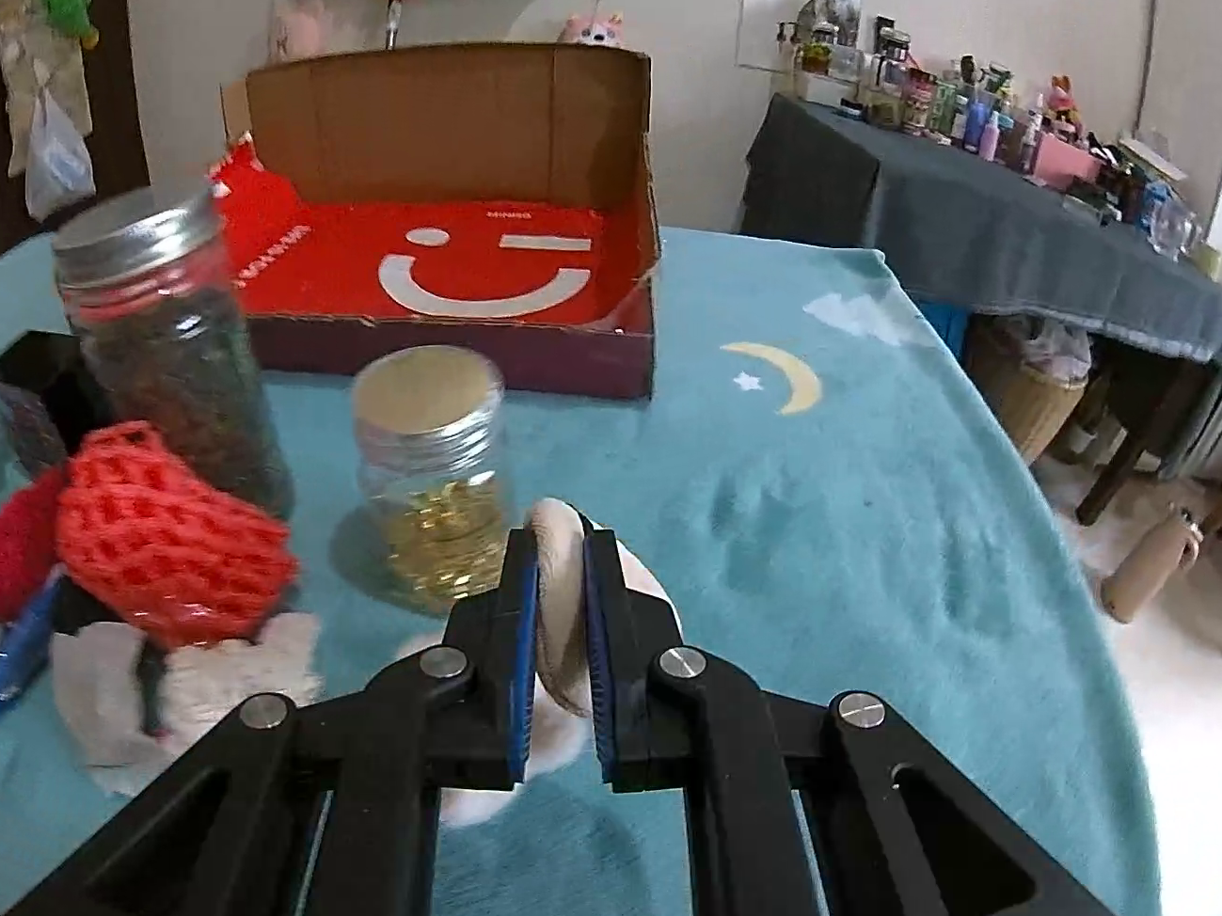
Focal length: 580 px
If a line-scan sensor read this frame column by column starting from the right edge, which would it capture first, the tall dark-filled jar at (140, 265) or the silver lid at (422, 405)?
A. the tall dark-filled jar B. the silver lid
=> B. the silver lid
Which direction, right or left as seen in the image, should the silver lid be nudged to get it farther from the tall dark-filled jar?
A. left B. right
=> B. right
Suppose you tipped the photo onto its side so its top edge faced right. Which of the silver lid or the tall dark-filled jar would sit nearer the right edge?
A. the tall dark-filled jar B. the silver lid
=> A. the tall dark-filled jar
